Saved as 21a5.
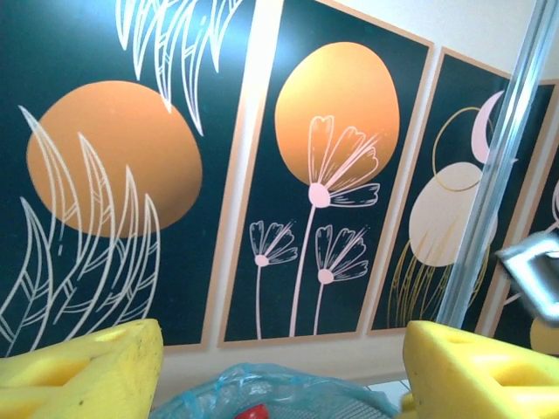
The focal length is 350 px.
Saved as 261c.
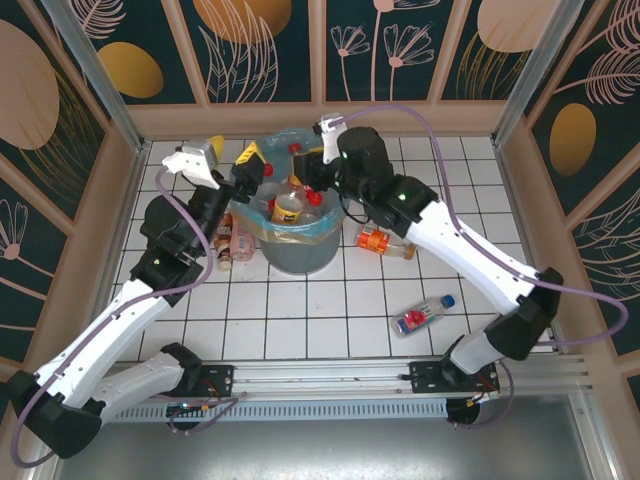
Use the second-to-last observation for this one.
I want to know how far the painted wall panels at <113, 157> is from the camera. About 49.2 centimetres.
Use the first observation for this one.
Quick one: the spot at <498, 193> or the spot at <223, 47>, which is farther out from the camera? The spot at <498, 193>.
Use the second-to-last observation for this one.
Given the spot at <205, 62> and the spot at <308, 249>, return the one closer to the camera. The spot at <205, 62>.
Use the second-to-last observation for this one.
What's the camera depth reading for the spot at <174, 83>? About 49.8 centimetres.
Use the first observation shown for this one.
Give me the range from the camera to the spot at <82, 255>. About 50.9 centimetres.
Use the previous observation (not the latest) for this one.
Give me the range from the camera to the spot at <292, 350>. About 71.6 centimetres.
